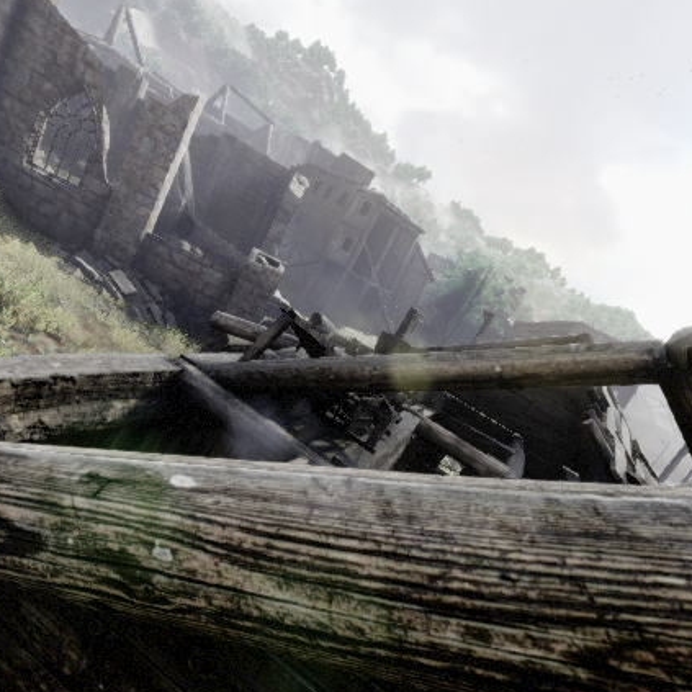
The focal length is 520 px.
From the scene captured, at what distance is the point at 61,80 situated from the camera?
55.0ft

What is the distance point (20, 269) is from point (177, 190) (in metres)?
18.3

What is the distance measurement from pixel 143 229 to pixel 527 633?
18912 millimetres

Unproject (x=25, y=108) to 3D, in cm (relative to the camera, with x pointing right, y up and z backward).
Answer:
(-978, 714, -1679)

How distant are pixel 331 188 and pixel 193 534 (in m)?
42.6

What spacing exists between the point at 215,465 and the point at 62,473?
43 centimetres

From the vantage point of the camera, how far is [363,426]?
7141 mm

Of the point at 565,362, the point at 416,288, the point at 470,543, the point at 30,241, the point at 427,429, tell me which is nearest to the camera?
the point at 470,543

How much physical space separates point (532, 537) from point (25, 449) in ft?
4.58

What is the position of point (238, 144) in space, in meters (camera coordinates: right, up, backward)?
(-7.02, 12.87, -35.53)

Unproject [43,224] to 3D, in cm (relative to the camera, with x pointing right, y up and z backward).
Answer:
(-993, 389, -1766)

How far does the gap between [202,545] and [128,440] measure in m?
6.06

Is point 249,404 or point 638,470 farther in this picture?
point 638,470

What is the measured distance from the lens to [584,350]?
514 cm

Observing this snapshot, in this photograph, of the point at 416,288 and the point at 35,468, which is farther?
the point at 416,288

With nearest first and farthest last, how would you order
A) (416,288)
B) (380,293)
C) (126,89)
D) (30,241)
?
1. (30,241)
2. (126,89)
3. (380,293)
4. (416,288)

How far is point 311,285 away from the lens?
4310 cm

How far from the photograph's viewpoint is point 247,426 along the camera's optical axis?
6106 mm

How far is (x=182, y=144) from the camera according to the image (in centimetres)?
1775

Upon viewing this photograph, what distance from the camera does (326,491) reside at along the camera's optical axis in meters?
1.05

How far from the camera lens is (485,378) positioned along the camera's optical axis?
541cm

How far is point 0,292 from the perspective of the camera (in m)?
11.8

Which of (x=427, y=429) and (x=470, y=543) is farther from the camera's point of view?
(x=427, y=429)
